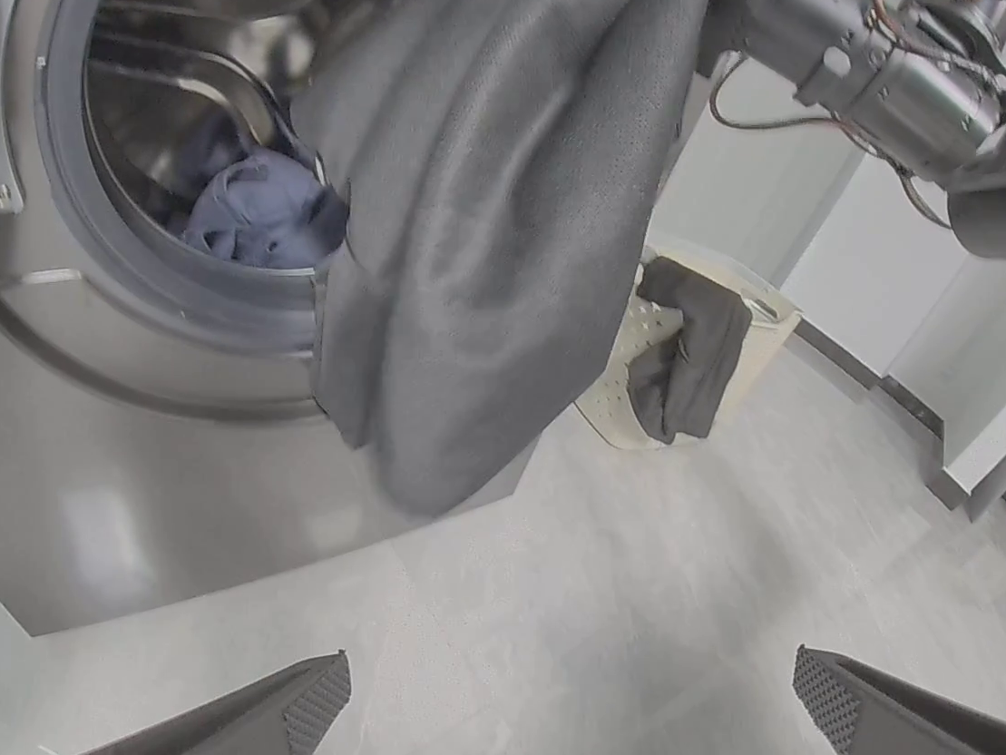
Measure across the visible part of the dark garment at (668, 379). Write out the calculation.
True size ≈ 26.6 cm
Opposite edges: (649, 436), (705, 276)
Size in pixels = √((705 - 649)² + (436 - 276)²) = 170 px
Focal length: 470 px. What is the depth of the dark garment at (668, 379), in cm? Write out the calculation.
Distance from the camera = focal length × true size / size in pixels = 470 × 26.6 / 170 = 73.5 cm
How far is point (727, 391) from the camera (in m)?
0.924
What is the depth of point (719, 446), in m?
1.052
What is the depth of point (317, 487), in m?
0.406
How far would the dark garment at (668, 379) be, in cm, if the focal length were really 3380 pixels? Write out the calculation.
Distance from the camera = focal length × true size / size in pixels = 3380 × 26.6 / 170 = 528.9 cm
